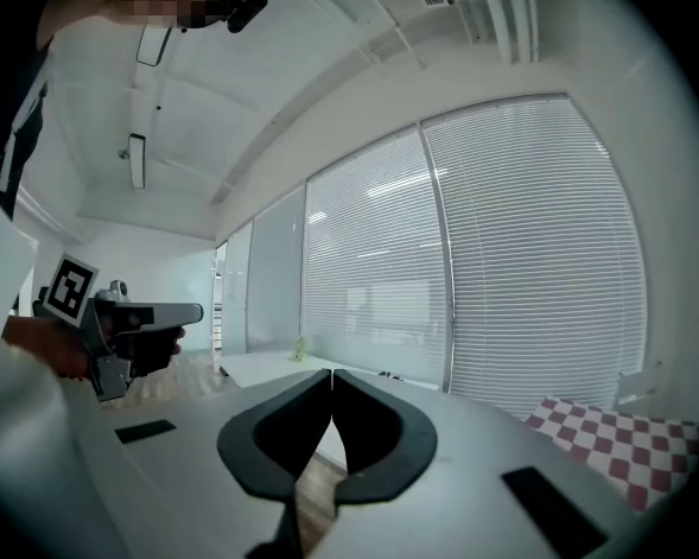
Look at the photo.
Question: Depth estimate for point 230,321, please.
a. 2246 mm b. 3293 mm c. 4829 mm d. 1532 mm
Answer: a

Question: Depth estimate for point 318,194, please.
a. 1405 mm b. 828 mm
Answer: a

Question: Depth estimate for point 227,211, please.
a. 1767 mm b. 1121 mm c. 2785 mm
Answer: c

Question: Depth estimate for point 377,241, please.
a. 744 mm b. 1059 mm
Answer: b

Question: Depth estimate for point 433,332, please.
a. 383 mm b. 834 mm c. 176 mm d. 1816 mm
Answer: b

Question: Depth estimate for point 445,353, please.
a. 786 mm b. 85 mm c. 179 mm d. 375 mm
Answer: a

